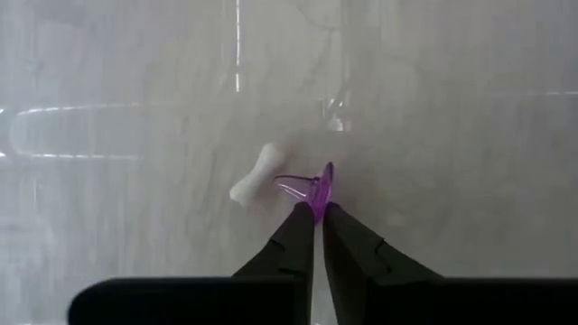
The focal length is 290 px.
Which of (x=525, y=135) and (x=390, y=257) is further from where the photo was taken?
(x=525, y=135)

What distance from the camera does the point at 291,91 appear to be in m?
0.112

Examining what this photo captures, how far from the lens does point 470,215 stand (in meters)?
0.109

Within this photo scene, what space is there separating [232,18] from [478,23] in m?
0.092

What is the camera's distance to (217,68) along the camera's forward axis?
11.3 cm

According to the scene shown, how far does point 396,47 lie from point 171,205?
106 millimetres

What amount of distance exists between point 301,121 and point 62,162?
9.8cm

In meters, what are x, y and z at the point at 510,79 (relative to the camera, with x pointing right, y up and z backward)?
(0.081, 0.032, -0.107)

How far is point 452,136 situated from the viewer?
109mm

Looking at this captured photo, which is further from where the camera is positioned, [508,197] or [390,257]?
[508,197]

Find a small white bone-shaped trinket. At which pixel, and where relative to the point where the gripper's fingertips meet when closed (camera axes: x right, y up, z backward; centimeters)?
(256,174), offset (-2.4, 1.5, -0.3)

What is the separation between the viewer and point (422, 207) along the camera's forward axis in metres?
0.110

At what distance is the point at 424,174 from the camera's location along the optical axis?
0.360ft

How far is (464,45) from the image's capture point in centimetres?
10.8

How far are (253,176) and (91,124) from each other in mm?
69

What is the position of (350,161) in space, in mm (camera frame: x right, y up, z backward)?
(22, 2, -111)

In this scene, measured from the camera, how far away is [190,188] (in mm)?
114

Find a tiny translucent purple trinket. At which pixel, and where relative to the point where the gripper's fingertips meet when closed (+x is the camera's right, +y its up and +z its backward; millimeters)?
(315, 186), offset (-1, 11, -1)
